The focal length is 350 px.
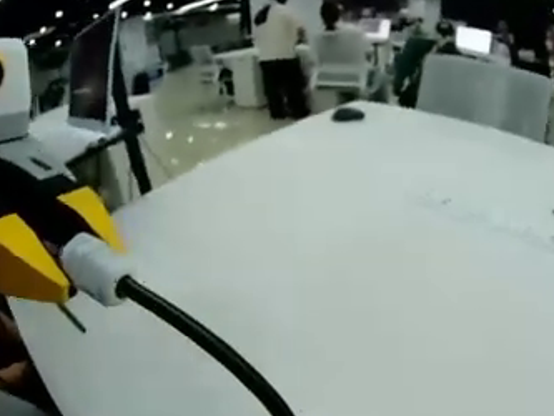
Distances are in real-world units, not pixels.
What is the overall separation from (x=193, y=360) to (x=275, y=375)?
87 mm

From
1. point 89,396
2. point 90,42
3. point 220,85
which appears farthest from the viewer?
point 220,85

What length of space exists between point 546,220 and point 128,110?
0.87 meters

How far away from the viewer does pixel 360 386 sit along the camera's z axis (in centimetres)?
27.8

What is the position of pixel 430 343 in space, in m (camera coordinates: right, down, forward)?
(0.153, 0.131, 0.308)

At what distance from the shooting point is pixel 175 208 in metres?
0.62

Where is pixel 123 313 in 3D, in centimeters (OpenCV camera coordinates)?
(-19.1, 12.4, 39.3)

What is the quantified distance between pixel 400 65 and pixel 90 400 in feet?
9.35

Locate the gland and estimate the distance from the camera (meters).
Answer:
(95, 270), 0.110 meters

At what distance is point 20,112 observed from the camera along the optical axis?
0.597 ft

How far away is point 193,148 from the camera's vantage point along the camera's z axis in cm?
333.9

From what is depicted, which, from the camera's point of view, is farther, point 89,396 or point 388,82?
point 388,82

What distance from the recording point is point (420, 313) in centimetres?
34.5

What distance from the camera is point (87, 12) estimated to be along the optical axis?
4694 mm

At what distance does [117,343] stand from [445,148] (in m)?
0.78

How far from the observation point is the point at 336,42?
288.2cm

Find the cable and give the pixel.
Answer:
[210, 340]

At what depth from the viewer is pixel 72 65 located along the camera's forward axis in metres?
0.74

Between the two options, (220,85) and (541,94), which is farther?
(220,85)
